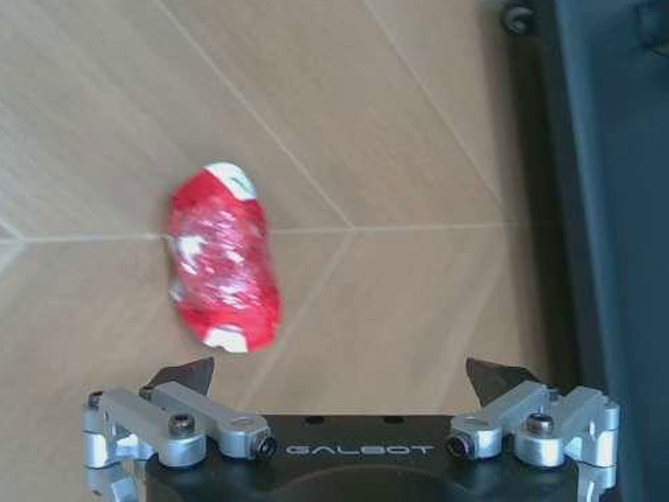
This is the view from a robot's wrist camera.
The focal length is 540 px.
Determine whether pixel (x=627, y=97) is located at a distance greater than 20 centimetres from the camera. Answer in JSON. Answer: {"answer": true}
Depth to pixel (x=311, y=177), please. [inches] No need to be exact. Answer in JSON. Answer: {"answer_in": 16}
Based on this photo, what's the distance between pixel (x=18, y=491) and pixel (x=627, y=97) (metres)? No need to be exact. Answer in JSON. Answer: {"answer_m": 0.56}
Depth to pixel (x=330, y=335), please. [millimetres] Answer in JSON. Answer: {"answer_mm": 388}
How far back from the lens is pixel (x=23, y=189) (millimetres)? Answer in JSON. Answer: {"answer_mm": 272}
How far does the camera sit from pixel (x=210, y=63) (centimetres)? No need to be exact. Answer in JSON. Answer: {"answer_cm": 34}
